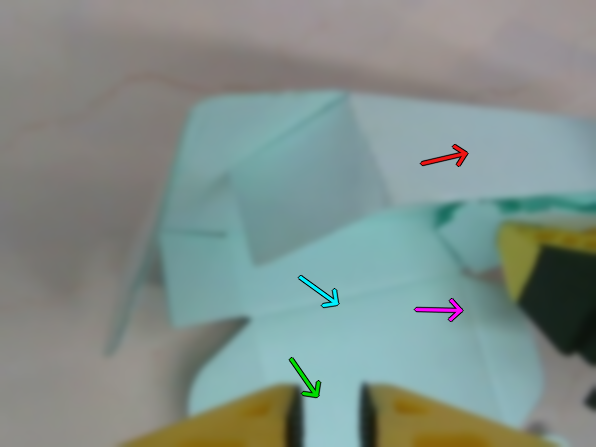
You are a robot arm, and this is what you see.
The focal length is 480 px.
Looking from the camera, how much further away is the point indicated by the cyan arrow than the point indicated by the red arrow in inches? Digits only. 4
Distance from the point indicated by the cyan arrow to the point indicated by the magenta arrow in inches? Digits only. 3
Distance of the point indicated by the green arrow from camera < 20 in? yes
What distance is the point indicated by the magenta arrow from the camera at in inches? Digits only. 11
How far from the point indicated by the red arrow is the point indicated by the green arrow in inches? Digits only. 5
